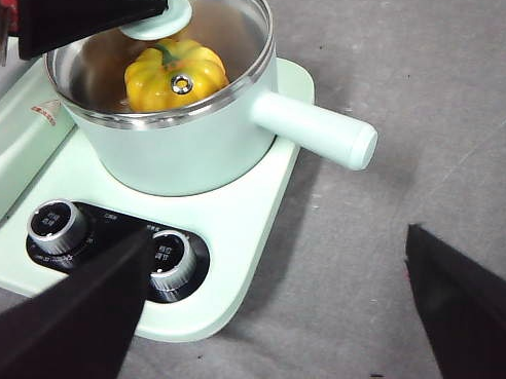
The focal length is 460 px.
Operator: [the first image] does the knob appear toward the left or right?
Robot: Left.
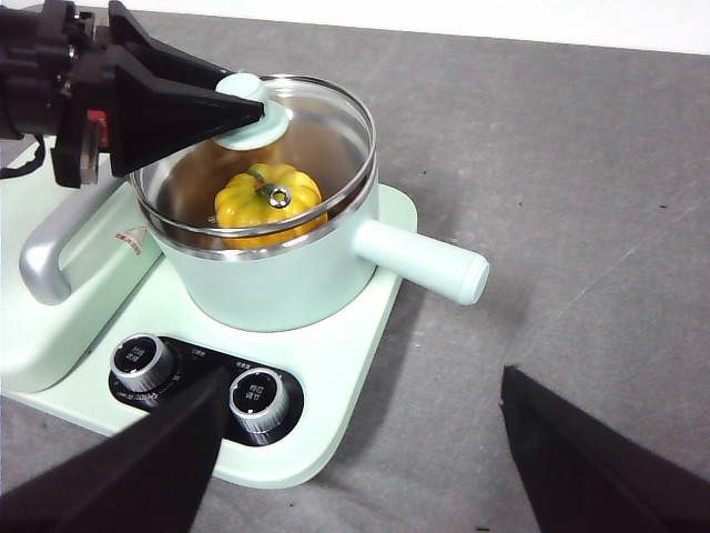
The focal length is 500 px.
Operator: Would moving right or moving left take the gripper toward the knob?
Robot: Left.
